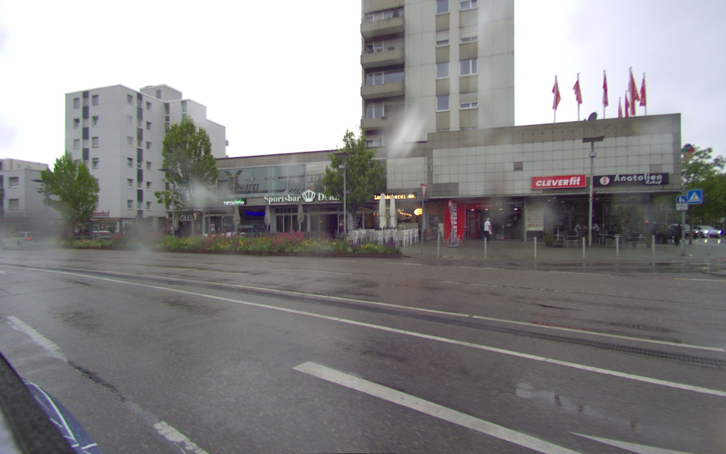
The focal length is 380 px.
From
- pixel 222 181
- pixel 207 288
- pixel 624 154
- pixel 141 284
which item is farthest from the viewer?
pixel 222 181

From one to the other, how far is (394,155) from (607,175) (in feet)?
48.1

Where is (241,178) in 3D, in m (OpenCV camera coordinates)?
(-11.03, -4.41, 36.04)

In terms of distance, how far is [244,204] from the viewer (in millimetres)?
34842

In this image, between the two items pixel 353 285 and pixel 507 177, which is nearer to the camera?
pixel 353 285

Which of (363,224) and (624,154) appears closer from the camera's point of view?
(624,154)

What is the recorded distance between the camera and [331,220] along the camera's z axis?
48.7 metres

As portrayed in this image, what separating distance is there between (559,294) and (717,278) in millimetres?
5569

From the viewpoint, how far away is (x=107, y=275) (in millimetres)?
12742

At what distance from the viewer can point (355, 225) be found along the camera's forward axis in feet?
94.3

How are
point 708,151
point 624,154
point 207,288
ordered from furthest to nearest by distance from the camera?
1. point 708,151
2. point 624,154
3. point 207,288

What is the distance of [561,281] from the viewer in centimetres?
990

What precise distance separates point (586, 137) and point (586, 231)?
27.8ft

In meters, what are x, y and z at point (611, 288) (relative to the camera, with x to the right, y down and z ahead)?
(5.79, 1.39, 8.58)

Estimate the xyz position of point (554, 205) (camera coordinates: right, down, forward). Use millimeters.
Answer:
(15857, -1613, 30329)

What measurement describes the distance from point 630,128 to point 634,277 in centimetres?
1790

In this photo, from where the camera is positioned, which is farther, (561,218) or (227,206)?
(227,206)

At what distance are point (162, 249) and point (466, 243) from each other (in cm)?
1998

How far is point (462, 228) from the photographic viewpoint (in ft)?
89.8

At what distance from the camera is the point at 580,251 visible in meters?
19.0

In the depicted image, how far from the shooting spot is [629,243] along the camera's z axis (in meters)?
24.3

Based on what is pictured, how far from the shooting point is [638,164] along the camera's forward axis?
23.3 meters

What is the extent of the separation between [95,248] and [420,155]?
1024 inches
